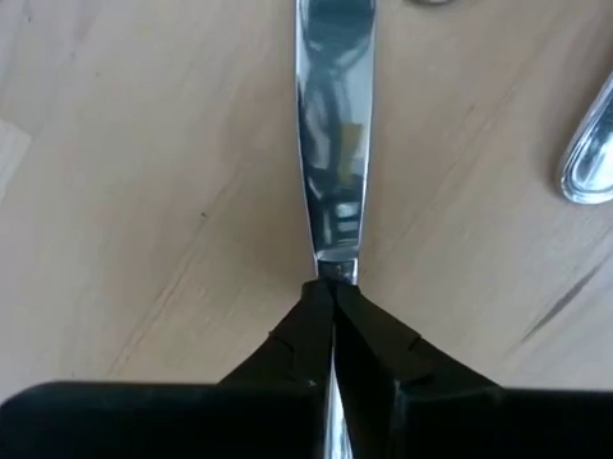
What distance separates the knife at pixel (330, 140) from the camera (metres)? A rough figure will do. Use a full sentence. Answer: Along the camera's viewing axis, the knife at pixel (330, 140) is 0.10 m out.
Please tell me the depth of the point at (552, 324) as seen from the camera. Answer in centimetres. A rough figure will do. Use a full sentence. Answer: The depth of the point at (552, 324) is 12 cm.
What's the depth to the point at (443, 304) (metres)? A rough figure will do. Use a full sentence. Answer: The range from the camera to the point at (443, 304) is 0.11 m.
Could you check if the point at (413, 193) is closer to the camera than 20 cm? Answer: yes
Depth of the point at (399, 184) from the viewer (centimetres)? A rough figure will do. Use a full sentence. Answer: The distance between the lens and the point at (399, 184) is 11 cm.
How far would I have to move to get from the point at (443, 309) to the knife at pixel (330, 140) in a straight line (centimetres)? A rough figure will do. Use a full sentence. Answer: From the point at (443, 309) to the knife at pixel (330, 140) it is 6 cm.
